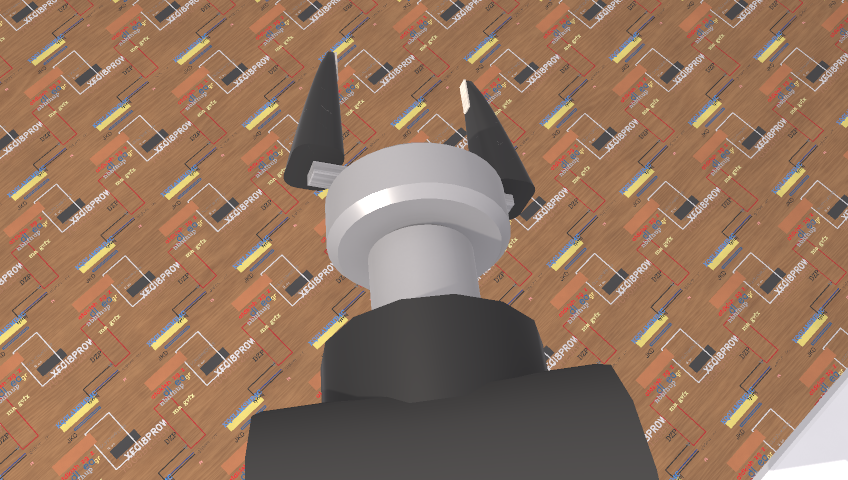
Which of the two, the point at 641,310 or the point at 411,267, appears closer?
the point at 411,267

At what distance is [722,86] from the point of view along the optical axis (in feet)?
4.963

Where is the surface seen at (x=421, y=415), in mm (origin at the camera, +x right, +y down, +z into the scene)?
(-1, 52, 284)

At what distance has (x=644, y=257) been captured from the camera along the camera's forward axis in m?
1.417

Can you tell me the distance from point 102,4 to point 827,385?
49.02 inches

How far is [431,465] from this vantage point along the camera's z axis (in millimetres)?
268

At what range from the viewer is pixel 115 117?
1.492 meters

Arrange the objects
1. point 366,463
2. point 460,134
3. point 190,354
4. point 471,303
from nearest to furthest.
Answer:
point 366,463 < point 471,303 < point 190,354 < point 460,134

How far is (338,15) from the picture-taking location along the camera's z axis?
155.5 cm

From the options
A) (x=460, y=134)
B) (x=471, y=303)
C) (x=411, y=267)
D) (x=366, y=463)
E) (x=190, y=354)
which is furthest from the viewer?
(x=460, y=134)

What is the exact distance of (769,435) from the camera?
1.329m

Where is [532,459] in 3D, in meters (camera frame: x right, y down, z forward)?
(0.030, 0.061, 0.268)

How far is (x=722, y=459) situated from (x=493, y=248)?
1.057 metres

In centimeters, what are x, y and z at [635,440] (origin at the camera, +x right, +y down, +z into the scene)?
(5.9, 5.6, 27.0)

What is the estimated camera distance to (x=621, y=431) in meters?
0.272

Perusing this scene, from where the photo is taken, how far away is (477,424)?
0.908ft

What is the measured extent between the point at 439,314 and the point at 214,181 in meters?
1.195

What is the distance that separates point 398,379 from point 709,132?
1.285 metres

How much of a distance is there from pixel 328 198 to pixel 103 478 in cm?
106.9

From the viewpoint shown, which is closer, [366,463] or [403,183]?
[366,463]

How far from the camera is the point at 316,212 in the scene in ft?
4.722

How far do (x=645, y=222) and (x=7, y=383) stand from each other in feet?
3.084
